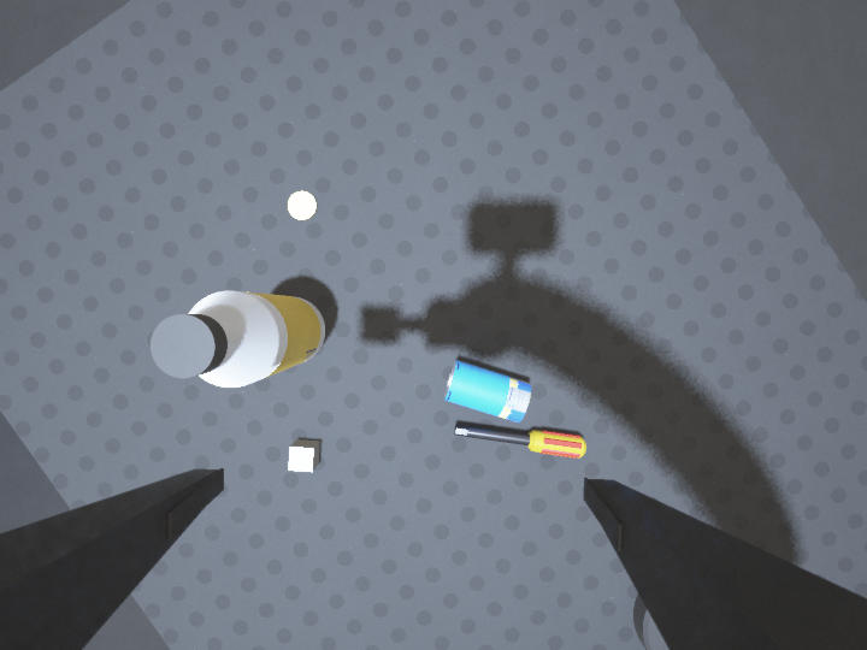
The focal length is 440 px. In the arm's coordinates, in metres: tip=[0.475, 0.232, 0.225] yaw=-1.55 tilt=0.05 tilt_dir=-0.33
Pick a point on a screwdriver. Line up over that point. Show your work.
Screwdriver: at (530, 439)
Where the gripper would land: (421, 373)
Gap right in the image: about 0.088 m
Gap up in the image: about -0.050 m
Image right, in the arm's axes = (cos(yaw), sin(yaw)) = (cos(-1.55), sin(-1.55)) = (0.021, -1.000)
Image up, in the arm's axes = (-sin(yaw), cos(yaw)) = (1.000, 0.021)
Move = gap right * image right + gap up * image up = 0.088 * (0.021, -1.000) + (-0.050) * (1.000, 0.021) = (-0.048, -0.089) m
Target = tip + move = (0.475, 0.232) + (-0.048, -0.089) = (0.427, 0.143) m
Distance to move = sqrt((-0.048)^2 + (-0.089)^2) = 0.101 m
Lined up before moving (within 0.02 m)? 0.101 >= 0.02, so no
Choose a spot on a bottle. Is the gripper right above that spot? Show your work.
Bottle: at (239, 337)
Where the gripper would land: (421, 373)
Gap right in the image: about -0.092 m
Gap up in the image: about 0.037 m
Image right, in the arm's axes = (cos(yaw), sin(yaw)) = (cos(-1.55), sin(-1.55)) = (0.021, -1.000)
Image up, in the arm's axes = (-sin(yaw), cos(yaw)) = (1.000, 0.021)
Move = gap right * image right + gap up * image up = -0.092 * (0.021, -1.000) + 0.037 * (1.000, 0.021) = (0.035, 0.093) m
Target = tip + move = (0.475, 0.232) + (0.035, 0.093) = (0.510, 0.325) m
Distance to move = sqrt(0.035^2 + 0.093^2) = 0.099 m
Lined up (within 0.02 m)? 0.099 >= 0.02, so no
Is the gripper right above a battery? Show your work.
Battery: at (488, 391)
Where the gripper would land: (421, 373)
Gap right in the image: about 0.051 m
Gap up in the image: about -0.008 m
Image right, in the arm's axes = (cos(yaw), sin(yaw)) = (cos(-1.55), sin(-1.55)) = (0.021, -1.000)
Image up, in the arm's axes = (-sin(yaw), cos(yaw)) = (1.000, 0.021)
Move = gap right * image right + gap up * image up = 0.051 * (0.021, -1.000) + (-0.008) * (1.000, 0.021) = (-0.007, -0.051) m
Target = tip + move = (0.475, 0.232) + (-0.007, -0.051) = (0.468, 0.181) m
Distance to move = sqrt((-0.007)^2 + (-0.051)^2) = 0.051 m
Lined up (within 0.02 m)? 0.051 >= 0.02, so no
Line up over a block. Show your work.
Block: at (304, 455)
Where the gripper would land: (421, 373)
Gap right in the image: about -0.091 m
Gap up in the image: about -0.064 m
Image right, in the arm's axes = (cos(yaw), sin(yaw)) = (cos(-1.55), sin(-1.55)) = (0.021, -1.000)
Image up, in the arm's axes = (-sin(yaw), cos(yaw)) = (1.000, 0.021)
Move = gap right * image right + gap up * image up = -0.091 * (0.021, -1.000) + (-0.064) * (1.000, 0.021) = (-0.066, 0.090) m
Target = tip + move = (0.475, 0.232) + (-0.066, 0.090) = (0.409, 0.322) m
Distance to move = sqrt((-0.066)^2 + 0.090^2) = 0.112 m
Lined up before moving (within 0.02 m)? 0.112 >= 0.02, so no
